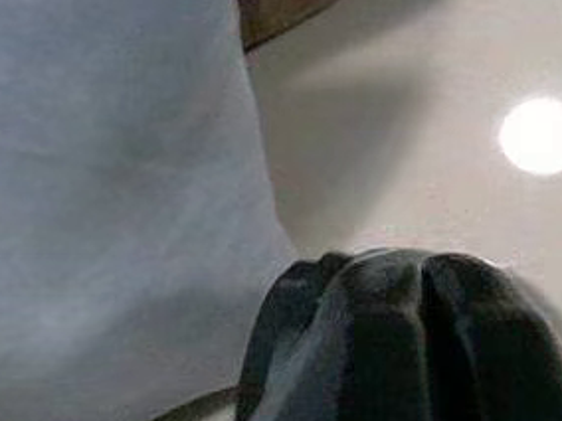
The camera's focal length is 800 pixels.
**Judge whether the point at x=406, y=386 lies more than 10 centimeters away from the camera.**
nope

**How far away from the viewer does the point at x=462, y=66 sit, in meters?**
0.63 meters

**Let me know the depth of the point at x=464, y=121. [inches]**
24 inches

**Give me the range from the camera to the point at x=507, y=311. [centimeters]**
7 centimeters

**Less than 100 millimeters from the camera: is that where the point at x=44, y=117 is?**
nope

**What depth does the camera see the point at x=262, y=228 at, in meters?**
0.41 meters

